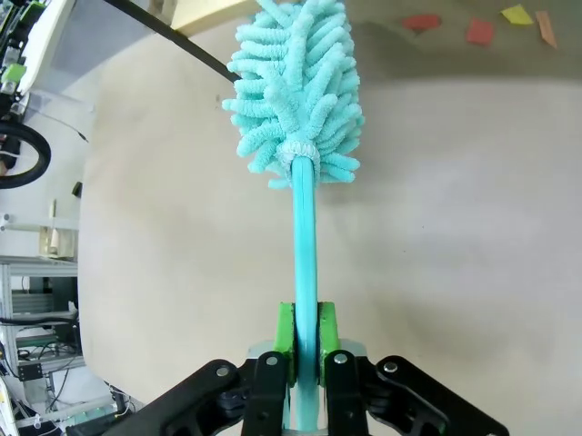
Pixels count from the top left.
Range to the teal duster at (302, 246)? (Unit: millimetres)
Approximately 136 millimetres.
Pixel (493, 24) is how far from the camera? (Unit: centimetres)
Maybe 24 centimetres.
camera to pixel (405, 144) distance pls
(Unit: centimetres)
Roughly 28 centimetres from the viewpoint.
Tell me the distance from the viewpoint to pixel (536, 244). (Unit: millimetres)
223 millimetres, roughly.
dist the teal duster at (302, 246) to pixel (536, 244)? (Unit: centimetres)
About 22 centimetres apart.
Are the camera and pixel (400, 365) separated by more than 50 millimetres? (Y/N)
Y.
